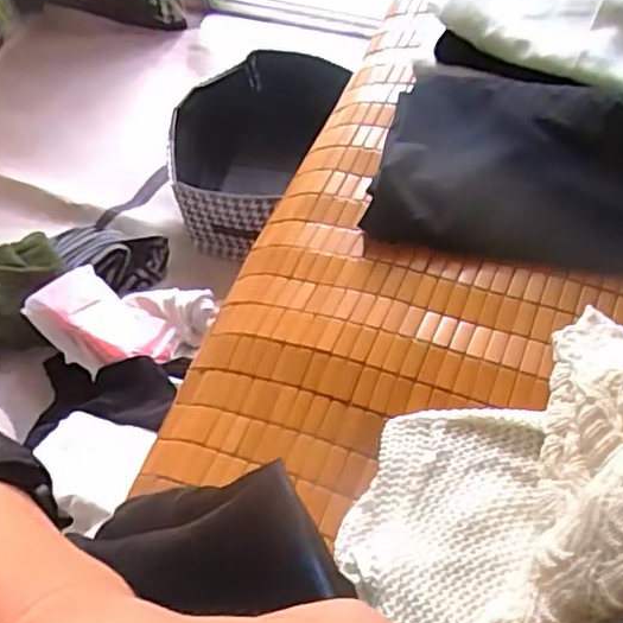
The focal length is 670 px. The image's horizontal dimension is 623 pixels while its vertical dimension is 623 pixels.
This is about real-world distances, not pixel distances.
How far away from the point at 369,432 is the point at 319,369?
75 millimetres

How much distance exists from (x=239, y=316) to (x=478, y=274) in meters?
0.23

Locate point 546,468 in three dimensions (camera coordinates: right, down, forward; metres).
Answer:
(0.179, 0.119, 0.490)

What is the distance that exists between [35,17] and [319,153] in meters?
1.29

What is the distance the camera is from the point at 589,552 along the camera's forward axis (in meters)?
0.41

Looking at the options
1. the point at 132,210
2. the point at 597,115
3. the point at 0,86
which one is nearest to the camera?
the point at 597,115

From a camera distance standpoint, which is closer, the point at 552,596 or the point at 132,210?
the point at 552,596

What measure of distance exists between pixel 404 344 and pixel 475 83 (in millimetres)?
293

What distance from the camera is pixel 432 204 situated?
2.089 ft

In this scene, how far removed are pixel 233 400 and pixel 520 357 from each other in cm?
25.7

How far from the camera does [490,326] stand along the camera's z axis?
0.59 m

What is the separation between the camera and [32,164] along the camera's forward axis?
1591 mm

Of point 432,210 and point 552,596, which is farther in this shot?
point 432,210

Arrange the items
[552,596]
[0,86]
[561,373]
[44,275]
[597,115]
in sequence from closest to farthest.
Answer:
1. [552,596]
2. [561,373]
3. [597,115]
4. [44,275]
5. [0,86]

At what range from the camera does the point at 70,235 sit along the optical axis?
1343mm

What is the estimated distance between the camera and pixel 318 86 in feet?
4.46

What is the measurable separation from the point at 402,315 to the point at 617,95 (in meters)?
0.29

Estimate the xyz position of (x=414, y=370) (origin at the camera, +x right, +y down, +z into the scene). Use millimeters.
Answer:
(89, 51, 570)

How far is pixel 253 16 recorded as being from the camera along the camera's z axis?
161.9 cm

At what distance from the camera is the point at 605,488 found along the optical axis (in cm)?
42.1

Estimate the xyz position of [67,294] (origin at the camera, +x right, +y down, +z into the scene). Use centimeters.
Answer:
(-41.2, -2.6, 118.4)

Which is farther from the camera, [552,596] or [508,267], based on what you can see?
[508,267]

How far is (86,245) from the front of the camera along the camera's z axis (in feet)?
4.18
